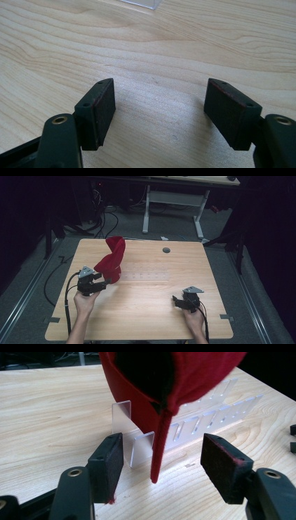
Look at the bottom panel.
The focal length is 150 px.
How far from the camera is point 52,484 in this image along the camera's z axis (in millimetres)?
192

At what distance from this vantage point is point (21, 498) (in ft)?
0.566

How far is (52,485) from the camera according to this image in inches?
7.54
